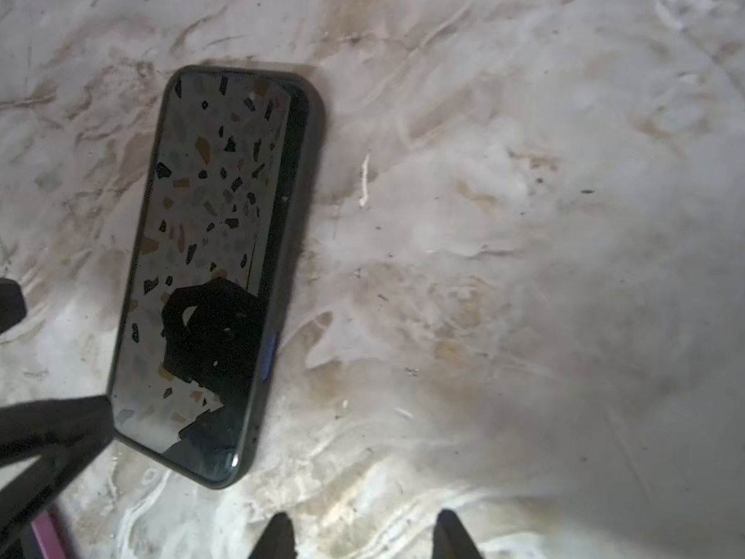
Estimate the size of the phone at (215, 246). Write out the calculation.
Physical size ≈ 15.0 cm
Edge pixels: (172, 467), (251, 70)
Size in the image = √((251 - 172)² + (467 - 70)²) = 405 px
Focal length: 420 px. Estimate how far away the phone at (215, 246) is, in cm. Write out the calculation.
Depth = focal length × physical size / size in the image = 420 × 15.0 / 405 = 15.6 cm
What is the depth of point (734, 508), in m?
0.11
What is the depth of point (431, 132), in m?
0.15
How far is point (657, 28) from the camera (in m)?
0.12
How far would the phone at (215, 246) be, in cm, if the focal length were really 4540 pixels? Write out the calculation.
Depth = focal length × physical size / size in the image = 4540 × 15.0 / 405 = 168.1 cm
